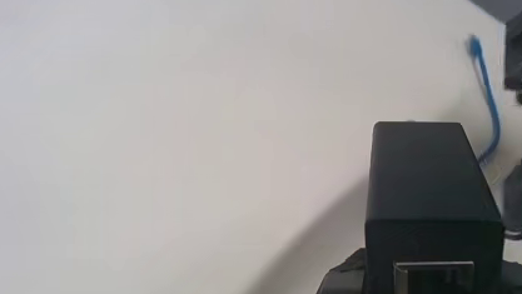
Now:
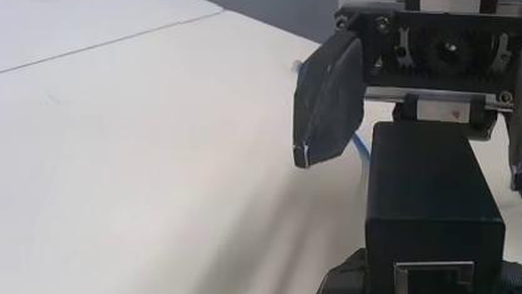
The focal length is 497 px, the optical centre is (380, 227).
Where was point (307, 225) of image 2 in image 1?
hidden
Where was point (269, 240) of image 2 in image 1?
hidden
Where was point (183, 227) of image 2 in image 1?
[336, 141]
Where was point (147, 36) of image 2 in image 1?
out of view
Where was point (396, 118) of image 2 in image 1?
out of view
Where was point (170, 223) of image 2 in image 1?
[327, 135]
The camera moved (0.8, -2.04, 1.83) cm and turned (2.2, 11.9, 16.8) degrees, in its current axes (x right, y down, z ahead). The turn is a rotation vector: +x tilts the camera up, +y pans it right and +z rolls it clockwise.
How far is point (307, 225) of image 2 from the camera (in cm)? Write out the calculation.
Same point in image 1: hidden, so can't triangulate
Depth by eye ~ 29.0 cm
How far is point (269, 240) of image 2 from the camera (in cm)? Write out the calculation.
Same point in image 1: hidden, so can't triangulate
Depth by eye ~ 26.8 cm
